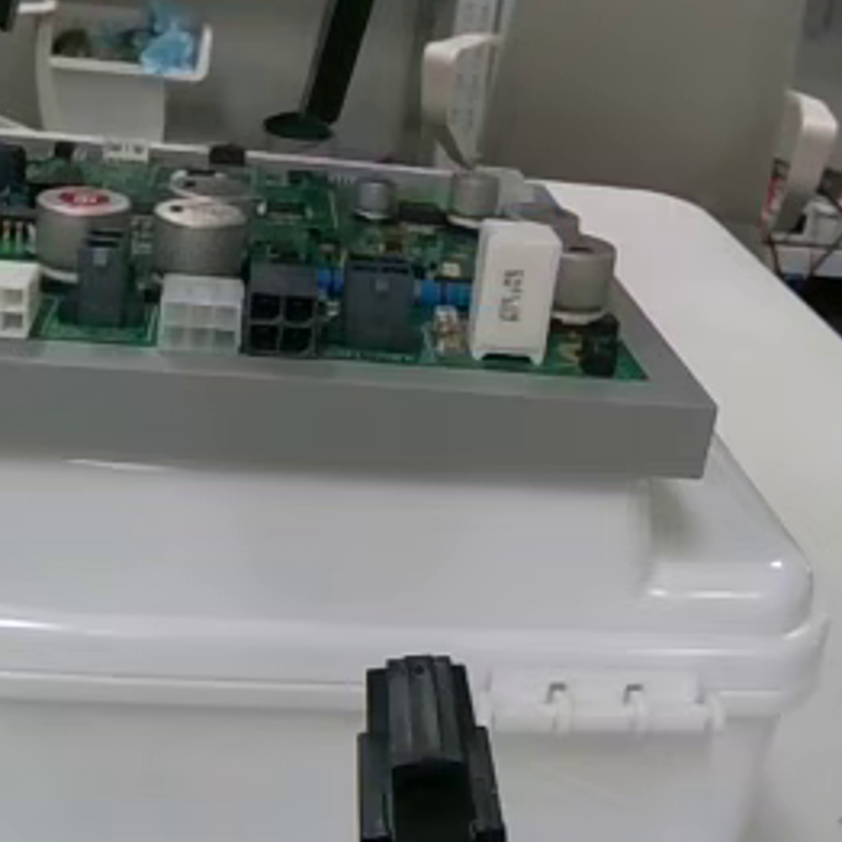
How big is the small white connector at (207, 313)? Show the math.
True span ≈ 1.4 cm
Edges: (162, 313), (242, 313)
Span in the image = 242 - 162 = 80 px
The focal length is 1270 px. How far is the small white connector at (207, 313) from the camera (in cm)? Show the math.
Distance from the camera = focal length × true span / span in the image = 1270 × 1.4 / 80 = 22.2 cm
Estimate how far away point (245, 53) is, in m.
2.922
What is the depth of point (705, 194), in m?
1.979
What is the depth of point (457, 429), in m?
0.234
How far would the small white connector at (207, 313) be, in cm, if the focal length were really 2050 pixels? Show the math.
Distance from the camera = focal length × true span / span in the image = 2050 × 1.4 / 80 = 35.9 cm
